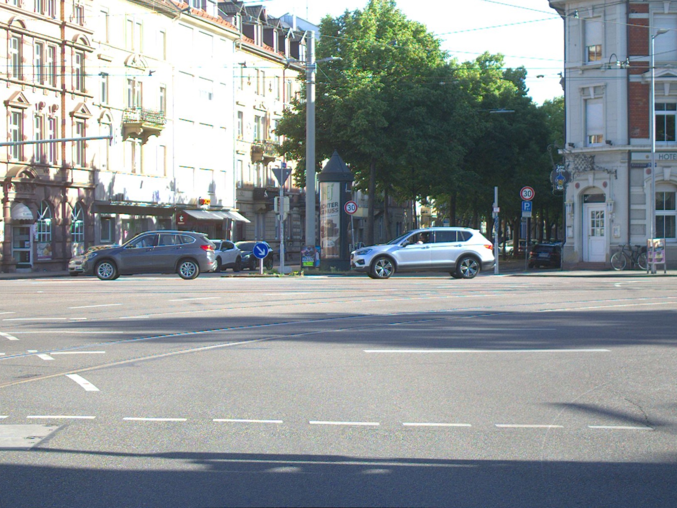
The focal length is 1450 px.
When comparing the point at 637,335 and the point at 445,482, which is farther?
the point at 637,335

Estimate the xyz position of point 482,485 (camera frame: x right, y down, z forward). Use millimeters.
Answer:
(846, 1348, 8538)

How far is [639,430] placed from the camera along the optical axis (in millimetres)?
11045

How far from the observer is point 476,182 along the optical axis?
7944cm

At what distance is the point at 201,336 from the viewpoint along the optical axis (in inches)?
745

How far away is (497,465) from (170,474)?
210 cm

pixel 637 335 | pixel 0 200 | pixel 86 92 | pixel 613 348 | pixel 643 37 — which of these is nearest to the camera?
pixel 613 348

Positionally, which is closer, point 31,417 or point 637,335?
point 31,417

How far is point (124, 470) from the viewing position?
28.8 feet

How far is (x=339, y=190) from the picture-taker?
65192 millimetres

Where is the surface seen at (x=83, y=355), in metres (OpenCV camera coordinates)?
(-2.85, 1.12, 16.13)

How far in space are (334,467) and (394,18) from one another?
62.4m

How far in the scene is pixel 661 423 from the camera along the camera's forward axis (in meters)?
11.4

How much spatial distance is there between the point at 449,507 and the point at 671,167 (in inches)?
2032

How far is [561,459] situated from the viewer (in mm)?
9454

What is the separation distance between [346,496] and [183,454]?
5.07 ft

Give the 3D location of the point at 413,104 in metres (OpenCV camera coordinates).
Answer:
(3.53, -6.98, 68.28)

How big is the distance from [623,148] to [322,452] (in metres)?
49.9

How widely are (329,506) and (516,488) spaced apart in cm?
126

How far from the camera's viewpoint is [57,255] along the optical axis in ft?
236

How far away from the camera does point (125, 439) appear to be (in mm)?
9894

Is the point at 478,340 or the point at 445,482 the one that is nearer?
the point at 445,482

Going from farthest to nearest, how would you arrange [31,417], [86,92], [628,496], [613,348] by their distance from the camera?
[86,92] > [613,348] > [31,417] > [628,496]
